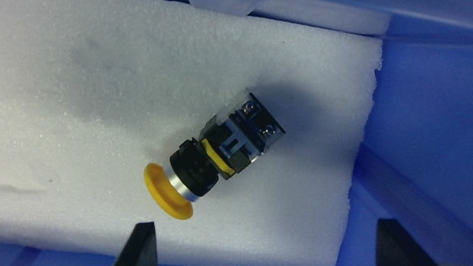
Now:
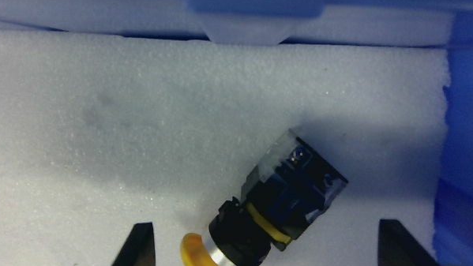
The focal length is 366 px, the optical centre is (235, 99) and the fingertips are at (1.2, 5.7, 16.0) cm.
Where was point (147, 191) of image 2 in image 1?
[120, 125]
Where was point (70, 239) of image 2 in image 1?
[48, 159]
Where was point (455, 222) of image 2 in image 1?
[368, 180]
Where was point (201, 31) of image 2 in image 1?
out of view
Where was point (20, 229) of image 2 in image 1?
[4, 146]
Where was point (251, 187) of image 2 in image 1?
[208, 128]
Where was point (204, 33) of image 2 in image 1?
out of view
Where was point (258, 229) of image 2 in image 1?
[210, 161]
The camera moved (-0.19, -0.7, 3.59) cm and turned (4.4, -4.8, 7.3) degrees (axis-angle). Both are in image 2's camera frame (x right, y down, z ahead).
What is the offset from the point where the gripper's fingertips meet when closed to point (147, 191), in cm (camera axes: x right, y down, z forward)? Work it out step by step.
In image 1: (120, 125)
Lens distortion: small
Without the rotation = (120, 125) rotated by (-4.4, 4.8, -7.3) degrees = (158, 165)
Parallax in y = 165 - 191 = -26 px
Pixels from centre = 165 - 99 = 66 px
Depth = (focal length · move down - pixels from centre · move ahead) / parallax = (366 · (-0.7) - 66 · 3.59) / (-26) = (-256.2 - 236.94) / (-26) = -493.14 / (-26) = 19.0 cm
Right of the camera = (x - centre x) · depth / focal length = (147 - 235) · 19.0 / 366 = -4.6 cm
Down from the camera = (y - centre y) · depth / focal length = (191 - 99) · 19.0 / 366 = 4.8 cm
From the fingertips = (right, down, depth) - fingertips = (-4.6, 4.8, 19.0) - (1.2, 5.7, 16.0) = (-5.8, -0.9, 3.0) cm
Would the fingertips close on that exact spot? no
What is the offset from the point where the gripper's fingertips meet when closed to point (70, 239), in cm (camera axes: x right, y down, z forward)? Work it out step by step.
In image 1: (48, 159)
Lens distortion: small
Without the rotation = (48, 159) rotated by (-4.4, 4.8, -7.3) degrees = (93, 206)
Parallax in y = 206 - 239 = -33 px
Pixels from centre = 206 - 99 = 107 px
Depth = (focal length · move down - pixels from centre · move ahead) / parallax = (366 · (-0.7) - 107 · 3.59) / (-33) = (-256.2 - 384.13) / (-33) = -640.33 / (-33) = 19.4 cm
Right of the camera = (x - centre x) · depth / focal length = (70 - 235) · 19.4 / 366 = -8.7 cm
Down from the camera = (y - centre y) · depth / focal length = (239 - 99) · 19.4 / 366 = 7.4 cm
From the fingertips = (right, down, depth) - fingertips = (-8.7, 7.4, 19.4) - (1.2, 5.7, 16.0) = (-9.9, 1.7, 3.4) cm
Would the fingertips close on that exact spot? no
